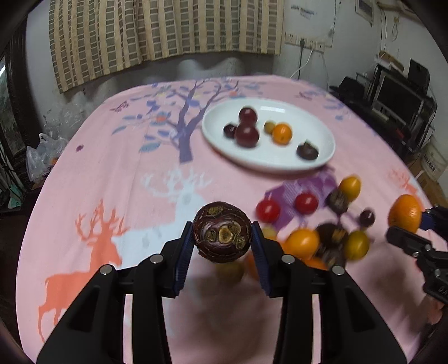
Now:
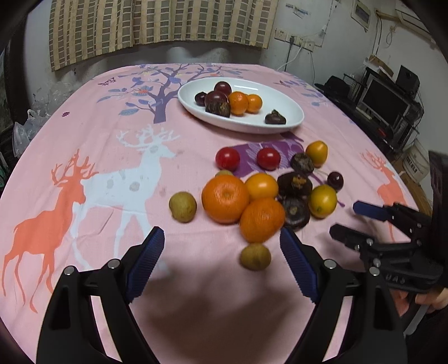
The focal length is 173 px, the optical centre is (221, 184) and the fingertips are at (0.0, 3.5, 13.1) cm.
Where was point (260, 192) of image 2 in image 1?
[303, 250]
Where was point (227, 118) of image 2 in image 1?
[260, 158]
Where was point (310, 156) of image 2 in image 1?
[344, 194]
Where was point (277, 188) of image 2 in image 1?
[318, 242]
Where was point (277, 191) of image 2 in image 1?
[318, 245]
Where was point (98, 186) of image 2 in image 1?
[133, 245]
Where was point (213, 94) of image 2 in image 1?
[243, 127]
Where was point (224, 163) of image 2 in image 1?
[266, 218]
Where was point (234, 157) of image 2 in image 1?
[274, 210]
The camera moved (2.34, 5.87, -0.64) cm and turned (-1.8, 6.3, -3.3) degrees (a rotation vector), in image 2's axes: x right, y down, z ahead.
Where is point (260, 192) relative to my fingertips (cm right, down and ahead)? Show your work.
In image 1: (303, 250)
Lens distortion: too large to triangulate
Depth by eye ≈ 17.2 cm
Right of the camera = (x - centre x) · depth / focal length = (260 - 221) · 17.2 / 173 = 3.9 cm
Down from the camera = (y - centre y) · depth / focal length = (192 - 184) · 17.2 / 173 = 0.8 cm
Offset = (right, down, depth) - fingertips = (3.9, 0.8, 17.2) - (0.0, 3.5, 13.1) = (3.9, -2.7, 4.1) cm
Between the fingers? no
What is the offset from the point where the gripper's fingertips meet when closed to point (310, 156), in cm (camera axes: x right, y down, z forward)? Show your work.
In image 1: (344, 194)
Lens distortion: too large to triangulate
Depth by eye ≈ 23.6 cm
Right of the camera ≈ 13.5 cm
Down from the camera ≈ -4.2 cm
Offset = (right, down, depth) - fingertips = (13.5, -4.2, 23.6) - (0.0, 3.5, 13.1) = (13.5, -7.7, 10.5) cm
Between the fingers? no
